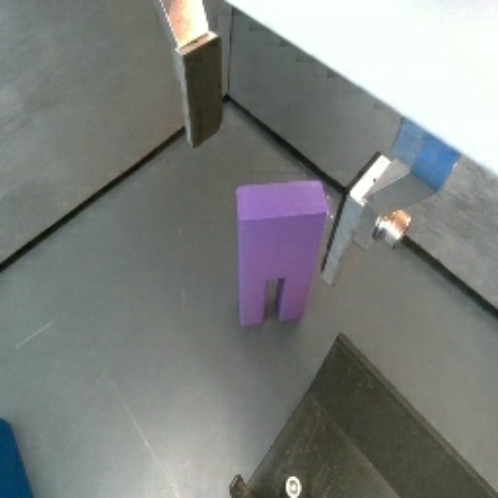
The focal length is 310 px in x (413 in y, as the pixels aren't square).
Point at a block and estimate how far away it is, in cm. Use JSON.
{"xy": [281, 226], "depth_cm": 17.9}
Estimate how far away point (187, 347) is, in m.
0.245
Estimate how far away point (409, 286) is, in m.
0.268
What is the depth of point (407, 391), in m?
0.228
